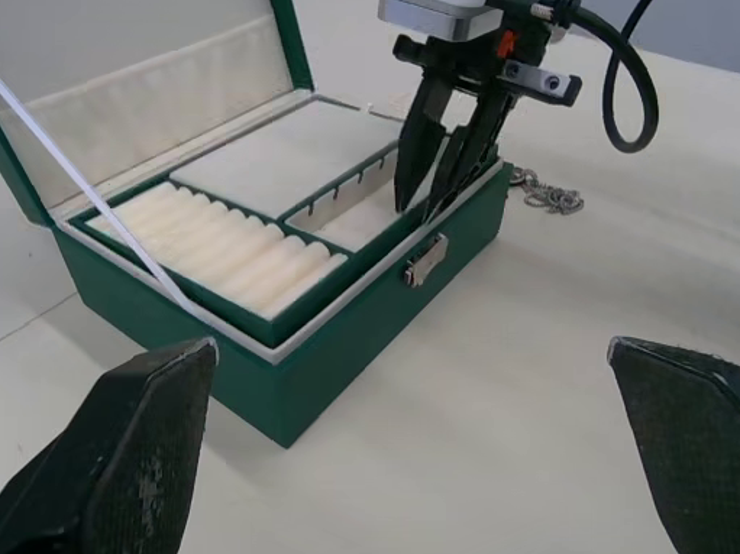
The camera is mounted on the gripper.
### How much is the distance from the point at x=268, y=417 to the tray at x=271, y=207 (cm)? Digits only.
12.4

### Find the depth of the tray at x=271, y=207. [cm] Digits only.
32.8

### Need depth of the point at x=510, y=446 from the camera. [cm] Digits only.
28.0

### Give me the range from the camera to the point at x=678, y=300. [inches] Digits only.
14.1

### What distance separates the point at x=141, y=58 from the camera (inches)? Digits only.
13.8

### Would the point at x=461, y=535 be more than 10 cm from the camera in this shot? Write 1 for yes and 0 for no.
1

